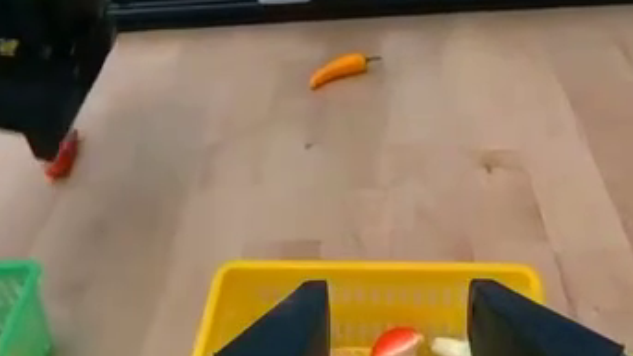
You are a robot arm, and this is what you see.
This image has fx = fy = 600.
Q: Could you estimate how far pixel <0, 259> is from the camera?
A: Looks like 15.4 inches.
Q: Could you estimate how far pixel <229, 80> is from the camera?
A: Looks like 20.5 inches.
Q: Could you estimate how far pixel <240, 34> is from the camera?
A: Looks like 22.8 inches.
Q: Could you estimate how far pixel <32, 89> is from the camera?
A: Looks like 12.1 inches.
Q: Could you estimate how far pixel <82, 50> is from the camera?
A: Looks like 14.4 inches.
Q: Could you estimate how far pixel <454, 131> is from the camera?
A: Looks like 17.3 inches.
